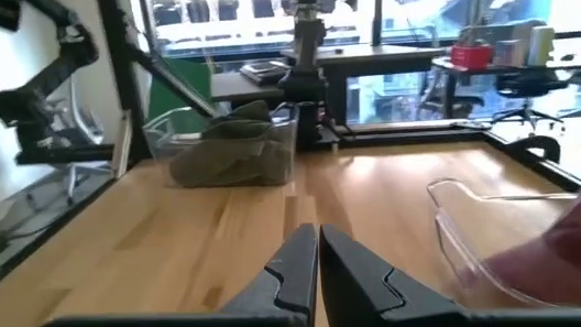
What depth would a depth sensor at the camera report for the point at column 182, row 50 in inches? Round it.
143

Which is farther out, the point at column 287, row 192 or the point at column 382, row 60?
point at column 382, row 60

Which of the two, the point at column 161, row 142 or the point at column 205, row 221, is further from the camera?
point at column 161, row 142

